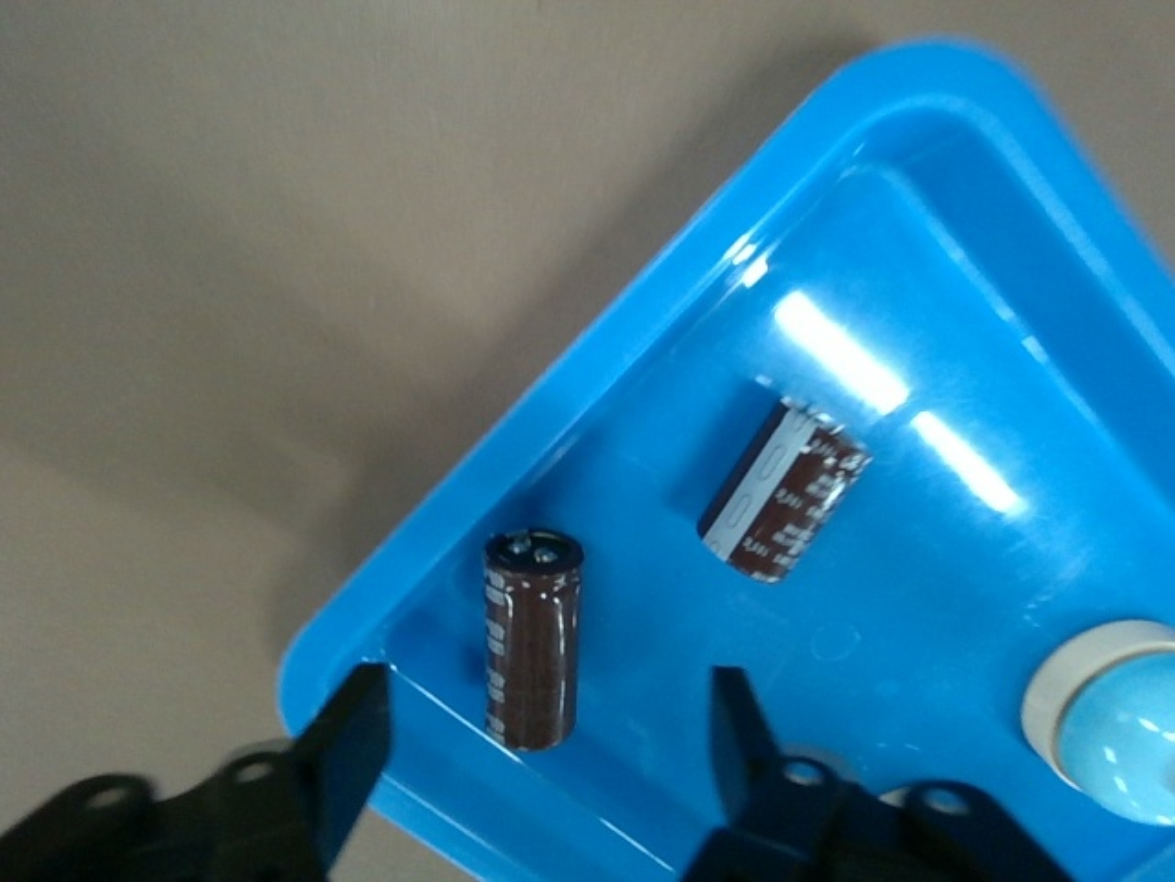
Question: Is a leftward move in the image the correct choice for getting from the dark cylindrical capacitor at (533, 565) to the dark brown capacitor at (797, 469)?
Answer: no

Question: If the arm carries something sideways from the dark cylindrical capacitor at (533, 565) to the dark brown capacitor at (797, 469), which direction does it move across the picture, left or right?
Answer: right

